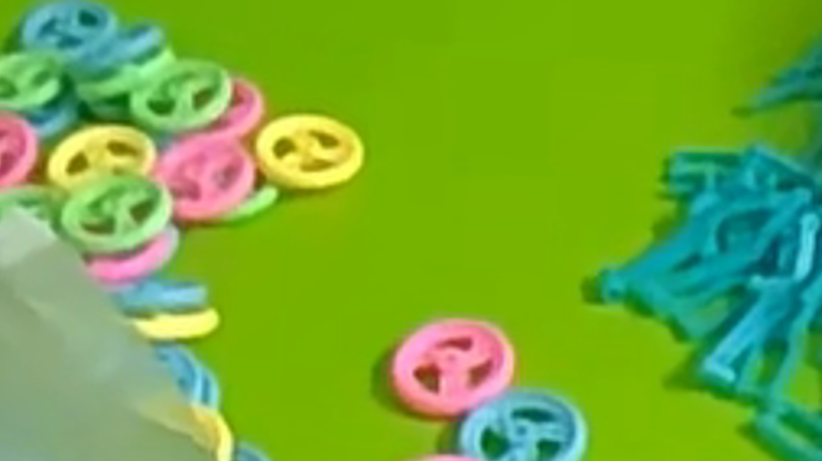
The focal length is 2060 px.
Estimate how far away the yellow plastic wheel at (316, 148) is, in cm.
56.8
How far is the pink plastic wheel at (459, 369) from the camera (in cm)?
49.5
